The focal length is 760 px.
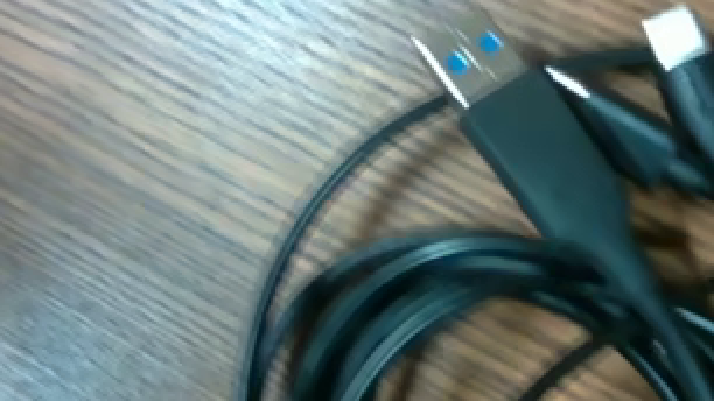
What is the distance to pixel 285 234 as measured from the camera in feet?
0.471

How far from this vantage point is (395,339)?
127mm

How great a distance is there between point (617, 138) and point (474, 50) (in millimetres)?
29

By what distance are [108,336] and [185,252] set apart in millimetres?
26

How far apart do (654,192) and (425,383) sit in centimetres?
5.2

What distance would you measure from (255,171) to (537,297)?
0.058 m

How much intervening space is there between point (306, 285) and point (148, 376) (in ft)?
0.133

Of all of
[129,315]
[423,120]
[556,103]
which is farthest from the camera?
[129,315]

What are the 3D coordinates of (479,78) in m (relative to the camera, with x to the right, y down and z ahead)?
(0.019, -0.019, 0.119)

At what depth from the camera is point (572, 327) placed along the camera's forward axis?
0.412ft

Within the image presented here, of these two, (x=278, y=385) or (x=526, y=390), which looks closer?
(x=526, y=390)

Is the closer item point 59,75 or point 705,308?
point 705,308

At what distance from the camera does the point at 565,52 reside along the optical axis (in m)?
0.124

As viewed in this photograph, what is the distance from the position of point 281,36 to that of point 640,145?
0.222ft

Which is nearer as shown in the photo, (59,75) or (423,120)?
(423,120)

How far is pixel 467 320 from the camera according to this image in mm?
132

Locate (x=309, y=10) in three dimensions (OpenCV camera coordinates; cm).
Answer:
(-0.8, -3.4, 14.0)

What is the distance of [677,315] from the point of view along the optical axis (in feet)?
0.333

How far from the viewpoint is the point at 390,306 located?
132 millimetres

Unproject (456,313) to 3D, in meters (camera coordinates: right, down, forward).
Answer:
(0.018, 0.020, 0.132)

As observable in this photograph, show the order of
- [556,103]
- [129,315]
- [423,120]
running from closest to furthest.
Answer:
1. [556,103]
2. [423,120]
3. [129,315]

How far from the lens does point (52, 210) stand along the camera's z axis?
0.162m

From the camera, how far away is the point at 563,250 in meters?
0.109
